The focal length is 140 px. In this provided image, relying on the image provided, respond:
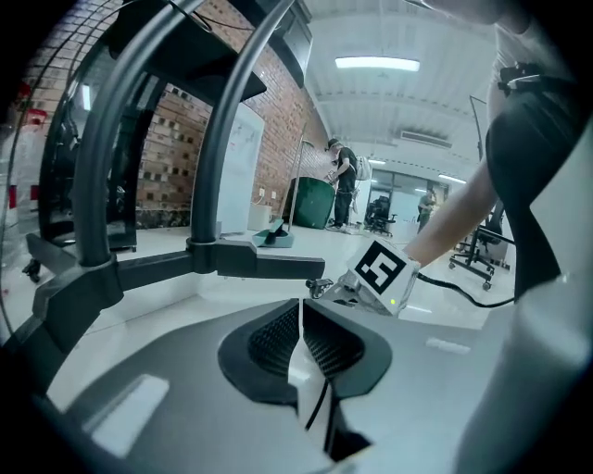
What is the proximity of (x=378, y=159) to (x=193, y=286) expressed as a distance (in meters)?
5.744

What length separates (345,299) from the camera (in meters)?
0.201

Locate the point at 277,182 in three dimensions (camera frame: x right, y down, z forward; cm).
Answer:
(-29.3, -72.4, 189.6)

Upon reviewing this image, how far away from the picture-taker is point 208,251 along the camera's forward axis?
8.80 inches

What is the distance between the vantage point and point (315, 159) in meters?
2.971

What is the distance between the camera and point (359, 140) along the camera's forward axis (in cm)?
362.8

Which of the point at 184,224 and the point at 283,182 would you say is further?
the point at 283,182

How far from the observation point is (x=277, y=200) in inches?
78.75

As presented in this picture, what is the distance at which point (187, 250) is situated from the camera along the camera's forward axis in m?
0.210

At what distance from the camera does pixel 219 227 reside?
609mm

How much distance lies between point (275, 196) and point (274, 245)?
1.348 meters

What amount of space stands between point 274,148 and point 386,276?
195.6 centimetres

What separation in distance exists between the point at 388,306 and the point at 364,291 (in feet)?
0.138

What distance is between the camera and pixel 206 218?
22.3cm

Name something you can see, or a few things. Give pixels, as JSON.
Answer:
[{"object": "cable", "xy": [472, 299]}]

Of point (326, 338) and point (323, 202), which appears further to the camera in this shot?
point (323, 202)

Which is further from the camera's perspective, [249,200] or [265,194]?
[265,194]

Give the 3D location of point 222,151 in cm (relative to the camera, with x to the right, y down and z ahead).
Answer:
(-14.1, -15.5, 22.0)
